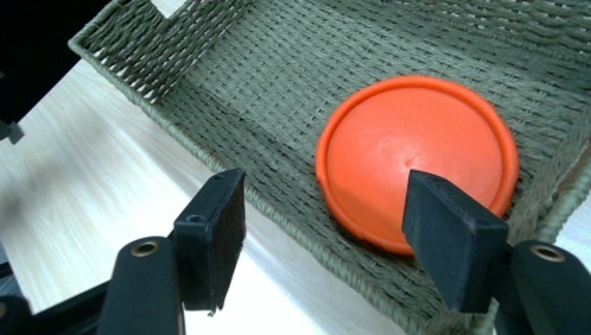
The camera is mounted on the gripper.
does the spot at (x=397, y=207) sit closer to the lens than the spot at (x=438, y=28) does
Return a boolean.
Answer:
true
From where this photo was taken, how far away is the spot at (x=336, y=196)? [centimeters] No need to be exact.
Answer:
Depth: 25 centimeters.
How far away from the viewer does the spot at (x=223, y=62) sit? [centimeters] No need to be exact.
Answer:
I'd say 38 centimeters.
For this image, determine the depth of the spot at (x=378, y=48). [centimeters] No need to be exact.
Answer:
Around 31 centimeters.
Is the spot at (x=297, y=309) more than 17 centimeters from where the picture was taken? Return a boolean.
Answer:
true
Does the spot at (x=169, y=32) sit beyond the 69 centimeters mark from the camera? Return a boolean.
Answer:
false
